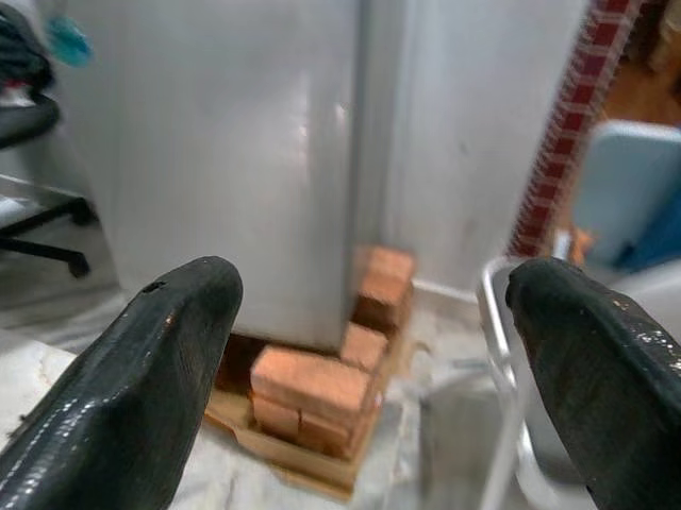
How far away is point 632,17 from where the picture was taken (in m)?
0.574

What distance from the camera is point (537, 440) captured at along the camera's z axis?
46.5 cm

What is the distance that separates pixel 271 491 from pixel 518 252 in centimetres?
63.2

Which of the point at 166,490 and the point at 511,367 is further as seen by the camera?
the point at 511,367

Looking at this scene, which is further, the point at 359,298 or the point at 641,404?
the point at 359,298

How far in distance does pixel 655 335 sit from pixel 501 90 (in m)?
0.887

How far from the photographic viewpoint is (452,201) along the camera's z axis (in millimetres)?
984

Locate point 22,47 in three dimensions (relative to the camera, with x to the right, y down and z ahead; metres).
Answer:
(-0.780, -0.496, 1.059)

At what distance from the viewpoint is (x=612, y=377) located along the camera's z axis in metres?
0.066

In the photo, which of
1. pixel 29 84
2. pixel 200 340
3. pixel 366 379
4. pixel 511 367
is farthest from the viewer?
pixel 29 84

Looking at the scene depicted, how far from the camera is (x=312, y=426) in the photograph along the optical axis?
2.487 ft

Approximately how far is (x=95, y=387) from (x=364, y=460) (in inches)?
35.25

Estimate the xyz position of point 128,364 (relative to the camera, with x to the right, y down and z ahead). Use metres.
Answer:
(-0.030, 0.016, 0.061)

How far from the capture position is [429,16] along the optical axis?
83.0cm

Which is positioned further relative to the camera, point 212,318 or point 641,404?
point 212,318

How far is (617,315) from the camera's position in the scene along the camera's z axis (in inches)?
2.82

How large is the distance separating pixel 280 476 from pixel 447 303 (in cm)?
58.4

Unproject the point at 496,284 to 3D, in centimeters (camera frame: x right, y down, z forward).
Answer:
(24.5, 5.5, 68.3)

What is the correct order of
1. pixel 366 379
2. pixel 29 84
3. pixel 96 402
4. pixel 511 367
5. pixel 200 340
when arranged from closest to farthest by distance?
pixel 96 402, pixel 200 340, pixel 511 367, pixel 366 379, pixel 29 84

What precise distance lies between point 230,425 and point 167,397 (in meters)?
0.878

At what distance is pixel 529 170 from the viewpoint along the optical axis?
35.25 inches

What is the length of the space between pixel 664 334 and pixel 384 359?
890mm

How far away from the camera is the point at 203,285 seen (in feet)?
0.272
